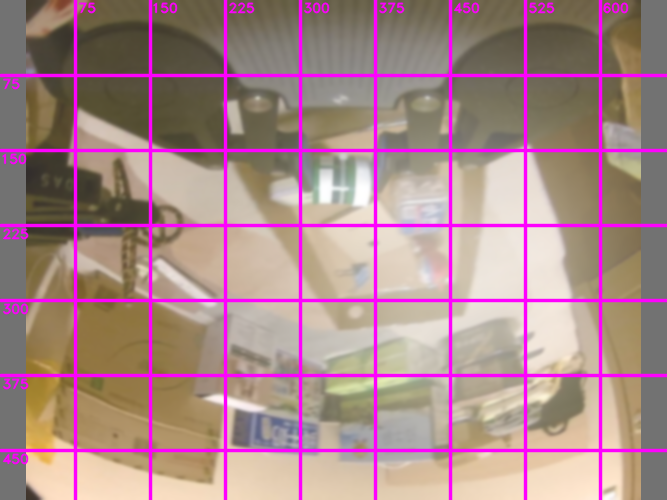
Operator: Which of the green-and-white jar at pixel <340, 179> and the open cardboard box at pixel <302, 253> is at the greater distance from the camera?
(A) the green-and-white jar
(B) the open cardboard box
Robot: (B) the open cardboard box
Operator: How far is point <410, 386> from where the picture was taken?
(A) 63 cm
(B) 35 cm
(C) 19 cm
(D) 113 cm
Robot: (A) 63 cm
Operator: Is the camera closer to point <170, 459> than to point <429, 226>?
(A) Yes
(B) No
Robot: (B) No
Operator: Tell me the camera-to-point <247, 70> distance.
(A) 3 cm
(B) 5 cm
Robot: (B) 5 cm
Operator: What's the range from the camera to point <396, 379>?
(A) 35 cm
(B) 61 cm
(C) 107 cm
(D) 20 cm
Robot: (B) 61 cm
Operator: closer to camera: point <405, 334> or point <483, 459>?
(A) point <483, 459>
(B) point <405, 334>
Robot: (B) point <405, 334>
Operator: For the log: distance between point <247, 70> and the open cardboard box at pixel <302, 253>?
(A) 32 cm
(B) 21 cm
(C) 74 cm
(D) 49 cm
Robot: (A) 32 cm
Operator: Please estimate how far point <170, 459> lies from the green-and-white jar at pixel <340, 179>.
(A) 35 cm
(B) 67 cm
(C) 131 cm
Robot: (B) 67 cm
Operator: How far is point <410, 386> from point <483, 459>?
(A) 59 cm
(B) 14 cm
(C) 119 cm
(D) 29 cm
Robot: (C) 119 cm
